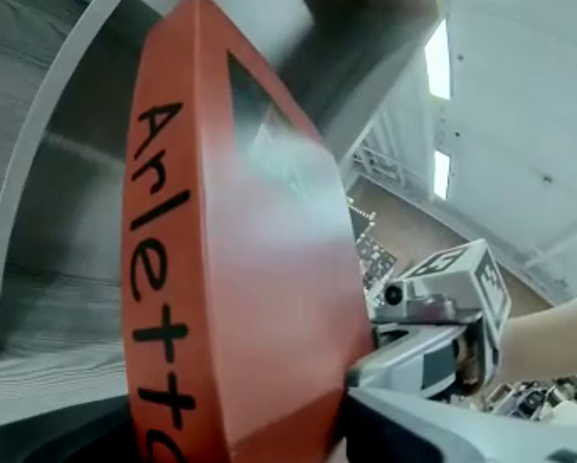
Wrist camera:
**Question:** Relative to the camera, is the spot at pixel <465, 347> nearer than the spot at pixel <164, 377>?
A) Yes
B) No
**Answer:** B

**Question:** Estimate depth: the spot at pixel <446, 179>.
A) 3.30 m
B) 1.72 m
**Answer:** A

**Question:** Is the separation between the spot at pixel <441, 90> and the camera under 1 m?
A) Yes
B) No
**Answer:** B

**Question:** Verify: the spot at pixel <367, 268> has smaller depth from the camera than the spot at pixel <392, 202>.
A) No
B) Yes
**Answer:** B

